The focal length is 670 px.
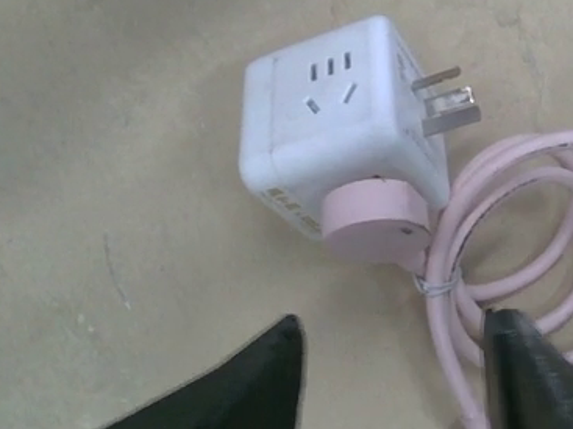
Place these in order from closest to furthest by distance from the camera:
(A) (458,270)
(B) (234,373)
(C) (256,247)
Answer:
(B) (234,373) → (A) (458,270) → (C) (256,247)

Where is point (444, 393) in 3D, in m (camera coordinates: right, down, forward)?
(0.067, 0.077, 0.279)

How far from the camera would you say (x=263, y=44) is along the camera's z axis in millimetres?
295

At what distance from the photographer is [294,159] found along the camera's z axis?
0.219m

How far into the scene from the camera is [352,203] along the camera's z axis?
0.216 meters

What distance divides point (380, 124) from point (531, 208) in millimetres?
121

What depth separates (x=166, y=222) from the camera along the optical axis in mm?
283

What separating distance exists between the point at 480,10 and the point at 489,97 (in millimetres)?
43

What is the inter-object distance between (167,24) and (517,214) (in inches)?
6.72

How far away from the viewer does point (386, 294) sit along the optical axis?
283 millimetres

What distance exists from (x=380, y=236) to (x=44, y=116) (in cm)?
14.5

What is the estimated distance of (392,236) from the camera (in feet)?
0.731

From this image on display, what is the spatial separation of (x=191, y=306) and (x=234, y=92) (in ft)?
0.293

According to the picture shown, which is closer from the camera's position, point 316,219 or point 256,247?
point 316,219

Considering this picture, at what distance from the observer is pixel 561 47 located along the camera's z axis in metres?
0.304

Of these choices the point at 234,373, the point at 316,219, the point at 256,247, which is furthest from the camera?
the point at 256,247

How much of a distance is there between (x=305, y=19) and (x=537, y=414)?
235 mm

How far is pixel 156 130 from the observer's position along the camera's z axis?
288 millimetres

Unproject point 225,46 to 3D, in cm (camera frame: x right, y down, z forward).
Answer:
(-2.4, -7.1, 29.4)

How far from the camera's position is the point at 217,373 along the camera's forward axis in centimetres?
11.4

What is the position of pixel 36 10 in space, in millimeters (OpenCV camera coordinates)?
(-96, -81, 292)

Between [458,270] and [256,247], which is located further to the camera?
[256,247]

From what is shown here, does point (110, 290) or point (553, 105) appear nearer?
point (110, 290)
